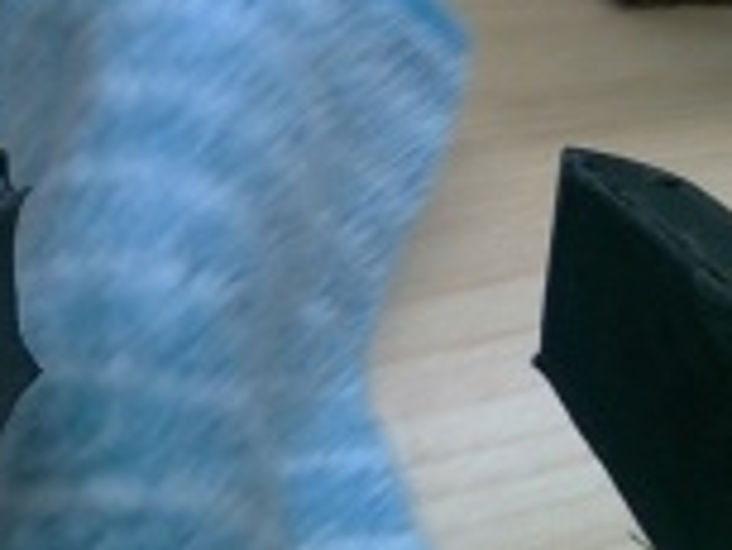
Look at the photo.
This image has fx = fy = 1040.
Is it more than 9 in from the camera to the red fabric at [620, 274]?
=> I can't see the red fabric here.
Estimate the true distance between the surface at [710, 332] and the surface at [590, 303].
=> ~0.7 in
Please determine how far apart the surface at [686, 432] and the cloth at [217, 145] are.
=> ~2.6 in
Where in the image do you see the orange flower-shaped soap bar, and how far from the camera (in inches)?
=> I'd need a view that shows the orange flower-shaped soap bar, and this one doesn't.
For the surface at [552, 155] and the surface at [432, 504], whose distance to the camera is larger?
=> The surface at [552, 155]
